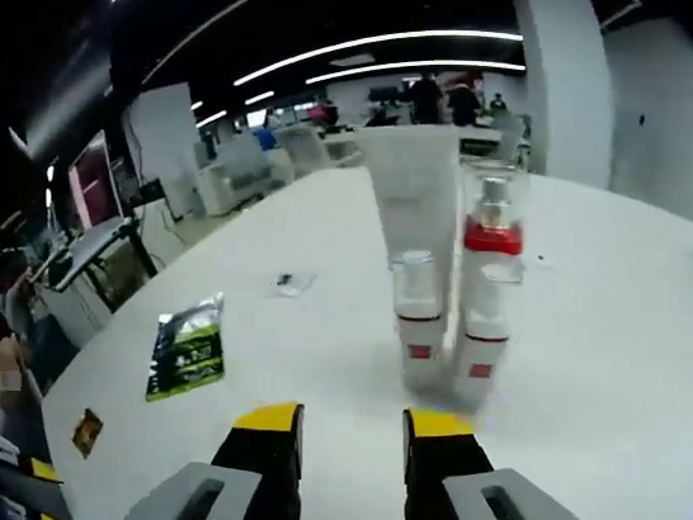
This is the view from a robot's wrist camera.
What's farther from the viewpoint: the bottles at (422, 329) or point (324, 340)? Point (324, 340).
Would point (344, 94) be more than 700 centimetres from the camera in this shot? No.
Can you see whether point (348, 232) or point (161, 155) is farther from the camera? Point (161, 155).
